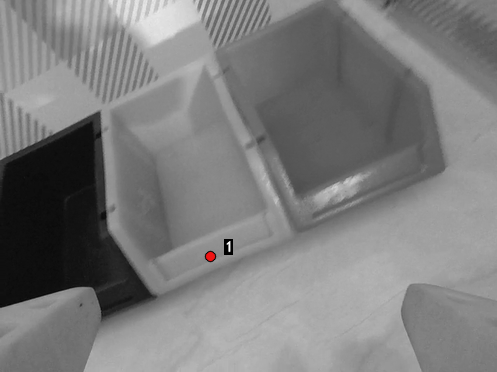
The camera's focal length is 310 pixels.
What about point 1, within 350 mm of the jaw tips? Yes
